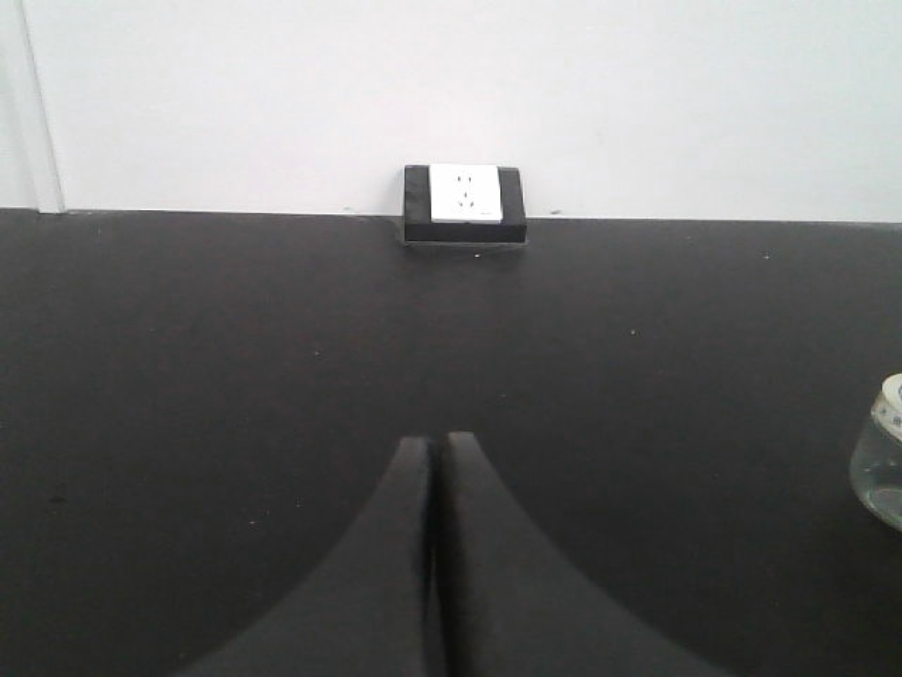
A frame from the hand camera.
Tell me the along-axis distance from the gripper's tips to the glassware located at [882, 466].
25.5 cm
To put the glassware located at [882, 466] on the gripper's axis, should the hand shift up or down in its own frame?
down
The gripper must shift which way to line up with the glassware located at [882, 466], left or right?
right
